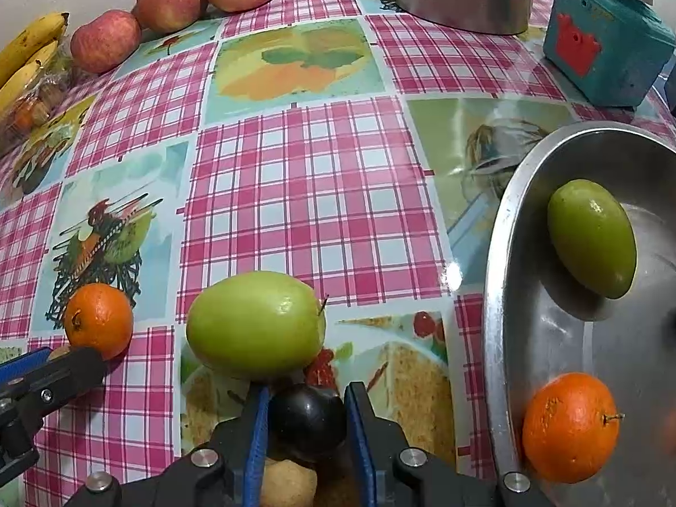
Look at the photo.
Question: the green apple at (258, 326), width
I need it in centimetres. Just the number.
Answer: 4.9

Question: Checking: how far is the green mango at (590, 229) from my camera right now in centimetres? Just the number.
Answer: 9.9

